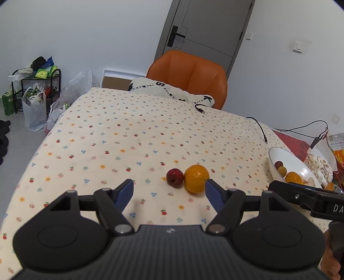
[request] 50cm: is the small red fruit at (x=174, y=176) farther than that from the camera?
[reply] No.
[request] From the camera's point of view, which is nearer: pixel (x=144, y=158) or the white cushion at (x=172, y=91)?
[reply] Pixel (x=144, y=158).
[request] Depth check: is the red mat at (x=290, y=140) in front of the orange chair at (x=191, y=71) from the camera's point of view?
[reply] Yes.
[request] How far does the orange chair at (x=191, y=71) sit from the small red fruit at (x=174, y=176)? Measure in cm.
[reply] 85.4cm.
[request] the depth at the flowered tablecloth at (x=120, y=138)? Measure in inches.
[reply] 10.8in.
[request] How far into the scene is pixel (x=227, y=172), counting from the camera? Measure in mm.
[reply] 281mm.
